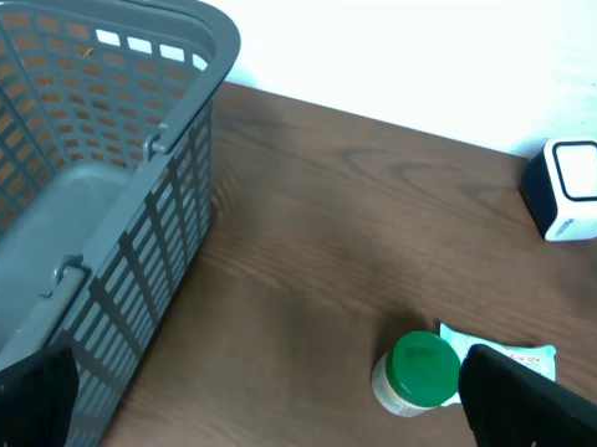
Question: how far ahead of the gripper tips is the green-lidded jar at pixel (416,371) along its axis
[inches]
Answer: 8.0 in

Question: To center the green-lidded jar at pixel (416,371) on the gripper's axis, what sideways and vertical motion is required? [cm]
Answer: right 14.0 cm / down 21.6 cm

